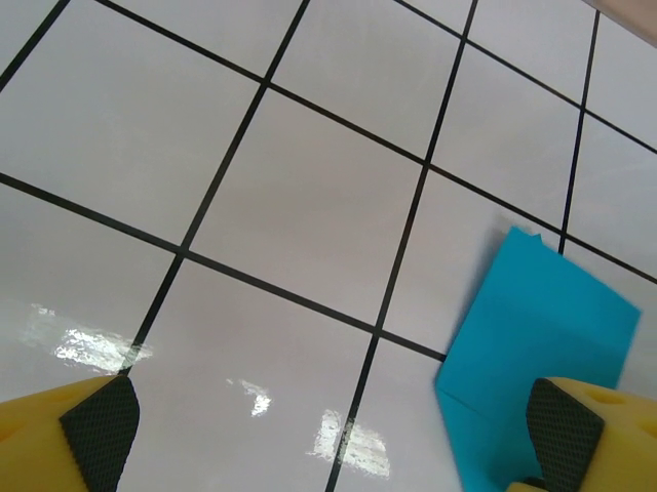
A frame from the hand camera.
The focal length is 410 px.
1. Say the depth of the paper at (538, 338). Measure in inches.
~8.9 in
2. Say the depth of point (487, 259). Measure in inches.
~9.0 in
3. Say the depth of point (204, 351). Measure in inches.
~6.9 in
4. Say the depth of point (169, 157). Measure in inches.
~7.5 in
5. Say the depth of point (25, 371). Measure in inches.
~6.1 in
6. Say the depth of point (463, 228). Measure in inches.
~9.0 in
